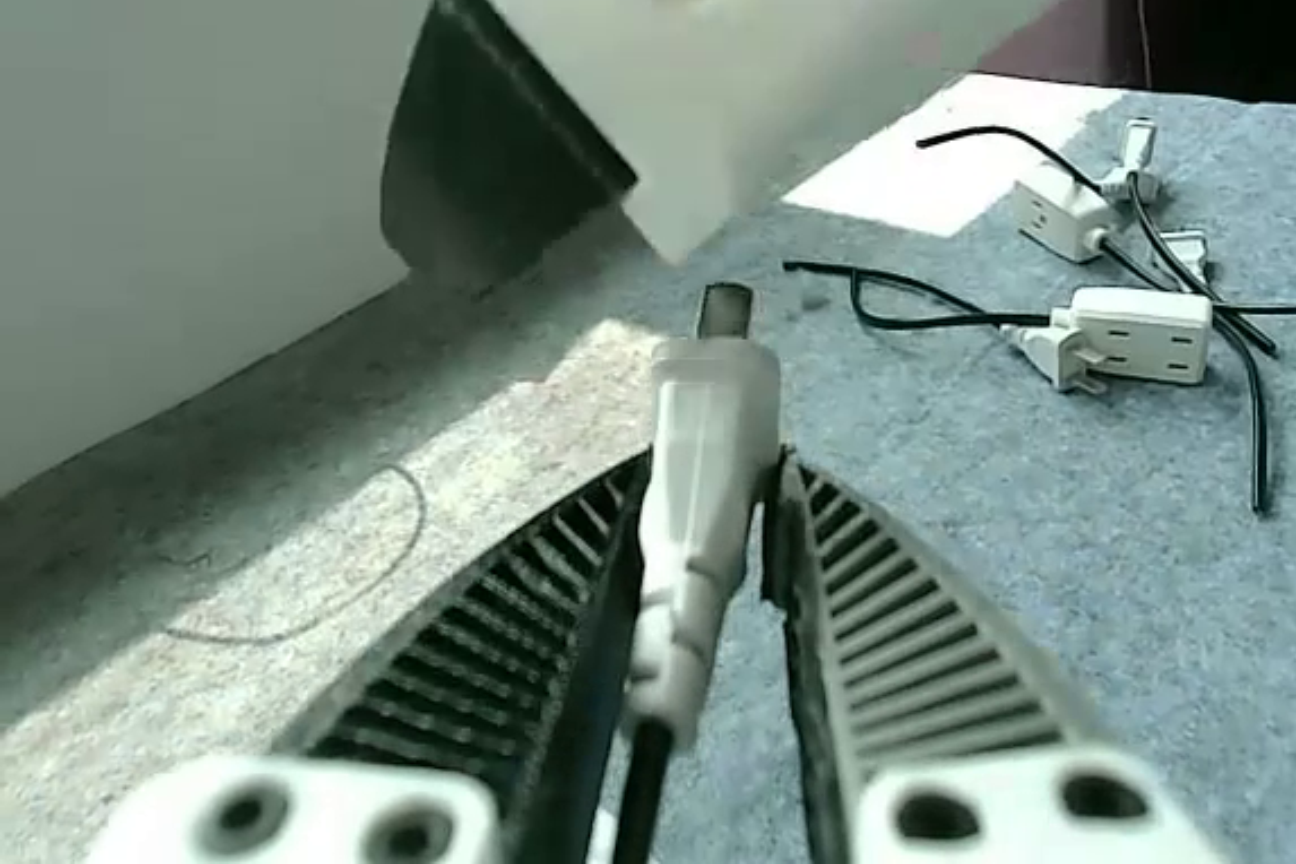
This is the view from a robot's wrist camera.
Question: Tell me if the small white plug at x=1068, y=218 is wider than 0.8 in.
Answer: yes

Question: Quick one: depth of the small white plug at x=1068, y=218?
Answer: 0.532 m

